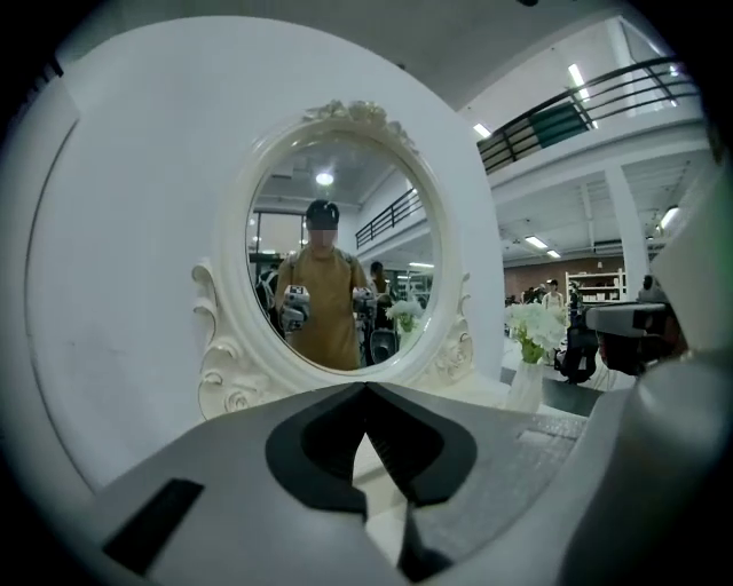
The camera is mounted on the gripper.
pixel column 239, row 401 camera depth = 22.6 cm
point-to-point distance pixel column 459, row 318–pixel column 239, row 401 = 52.8 cm
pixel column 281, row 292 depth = 30.2 cm
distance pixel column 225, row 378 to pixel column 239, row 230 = 25.3 cm
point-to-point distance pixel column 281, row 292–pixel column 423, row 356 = 34.5 cm
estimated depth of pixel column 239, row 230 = 25.1 cm
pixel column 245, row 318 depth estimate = 24.6 cm
